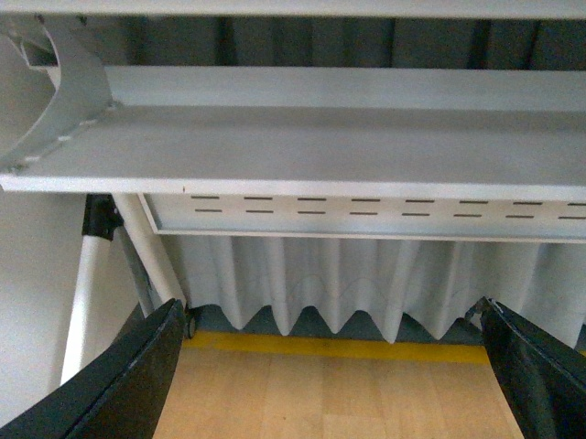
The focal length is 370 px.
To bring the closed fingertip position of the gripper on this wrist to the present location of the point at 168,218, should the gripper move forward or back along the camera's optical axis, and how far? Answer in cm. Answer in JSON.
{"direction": "forward", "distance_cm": 50.4}

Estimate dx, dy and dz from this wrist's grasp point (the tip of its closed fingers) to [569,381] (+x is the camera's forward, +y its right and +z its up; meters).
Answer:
(-0.032, 0.044, -0.009)

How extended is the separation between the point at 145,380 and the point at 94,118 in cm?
55.8

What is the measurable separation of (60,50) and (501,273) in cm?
82.7

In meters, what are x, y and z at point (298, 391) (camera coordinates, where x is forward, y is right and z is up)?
(0.726, 0.011, -0.333)

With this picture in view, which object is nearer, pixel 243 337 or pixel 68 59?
pixel 68 59

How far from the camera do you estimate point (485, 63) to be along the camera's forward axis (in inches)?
22.31

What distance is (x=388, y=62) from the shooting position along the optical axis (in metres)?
0.576

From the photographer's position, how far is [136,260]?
73.6 centimetres

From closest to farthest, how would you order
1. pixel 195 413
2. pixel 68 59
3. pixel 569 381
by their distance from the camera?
pixel 569 381
pixel 68 59
pixel 195 413

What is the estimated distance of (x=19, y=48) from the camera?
18.88 inches

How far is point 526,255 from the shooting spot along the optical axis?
760 mm

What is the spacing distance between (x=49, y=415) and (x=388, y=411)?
74.4 centimetres

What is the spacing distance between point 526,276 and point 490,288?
81 mm

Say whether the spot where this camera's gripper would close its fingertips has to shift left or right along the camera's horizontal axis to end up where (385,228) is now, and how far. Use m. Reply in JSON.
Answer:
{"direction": "right", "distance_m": 0.152}

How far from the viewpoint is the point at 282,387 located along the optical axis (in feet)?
2.399

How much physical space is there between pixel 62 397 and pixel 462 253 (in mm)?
823

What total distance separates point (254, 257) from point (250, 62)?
1.290 ft

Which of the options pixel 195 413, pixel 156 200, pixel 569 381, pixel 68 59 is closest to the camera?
pixel 569 381

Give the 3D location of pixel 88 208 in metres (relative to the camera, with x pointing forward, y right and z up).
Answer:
(0.617, -0.347, 0.027)

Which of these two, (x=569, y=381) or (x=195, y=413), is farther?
(x=195, y=413)

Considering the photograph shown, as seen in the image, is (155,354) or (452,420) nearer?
(155,354)

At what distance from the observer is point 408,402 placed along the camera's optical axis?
0.699m

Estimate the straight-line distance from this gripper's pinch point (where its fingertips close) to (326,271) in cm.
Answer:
66.5

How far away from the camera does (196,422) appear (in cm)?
67.6

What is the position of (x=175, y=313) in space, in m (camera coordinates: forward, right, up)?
(0.091, -0.029, -0.022)

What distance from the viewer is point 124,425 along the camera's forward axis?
2.82 inches
